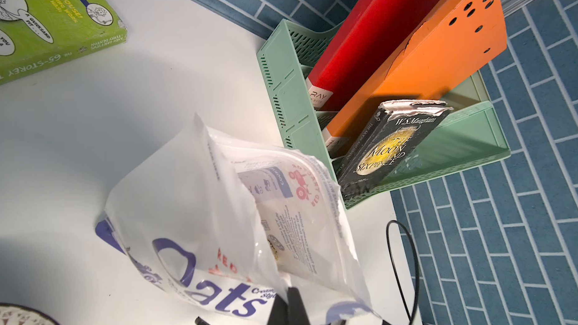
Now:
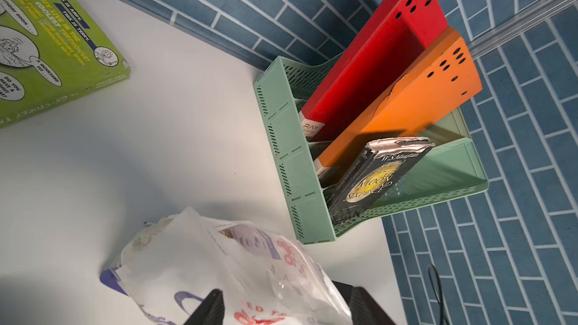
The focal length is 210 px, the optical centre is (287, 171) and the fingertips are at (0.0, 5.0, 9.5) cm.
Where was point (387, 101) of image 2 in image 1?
[403, 56]
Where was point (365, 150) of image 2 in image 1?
[378, 111]
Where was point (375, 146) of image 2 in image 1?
[389, 107]
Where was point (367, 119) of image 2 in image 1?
[380, 79]
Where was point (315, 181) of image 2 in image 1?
[323, 151]
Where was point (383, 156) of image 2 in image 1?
[397, 118]
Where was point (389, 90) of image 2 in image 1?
[405, 43]
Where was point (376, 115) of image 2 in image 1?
[390, 73]
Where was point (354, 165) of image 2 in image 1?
[365, 129]
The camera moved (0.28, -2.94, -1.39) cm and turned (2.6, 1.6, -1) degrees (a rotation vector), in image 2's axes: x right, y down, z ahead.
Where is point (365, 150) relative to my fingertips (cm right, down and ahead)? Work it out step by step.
Same point in image 1: (378, 111)
Lens distortion: small, but non-square pixels can throw off triangulation
Depth ≈ 28.1 cm
Right of the camera = (x - centre x) · depth / focal length = (365 - 287) · 28.1 / 210 = 10.4 cm
Down from the camera = (y - centre y) · depth / focal length = (150 - 171) · 28.1 / 210 = -2.8 cm
Offset = (right, down, depth) - fingertips = (10.4, -2.8, 28.1) - (0.0, 5.0, 9.5) = (10.4, -7.8, 18.6) cm
If I closed now, would that point be between the fingertips? no
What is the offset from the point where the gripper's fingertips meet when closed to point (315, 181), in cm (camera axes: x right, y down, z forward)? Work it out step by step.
Same point in image 1: (323, 151)
Lens distortion: small, but non-square pixels can throw off triangulation
Depth ≈ 35.5 cm
Right of the camera ≈ 4.6 cm
Down from the camera ≈ 1.5 cm
Offset = (right, down, depth) - fingertips = (4.6, 1.5, 35.5) - (0.0, 5.0, 9.5) = (4.6, -3.5, 26.0) cm
If I closed now, would that point be between the fingertips? no
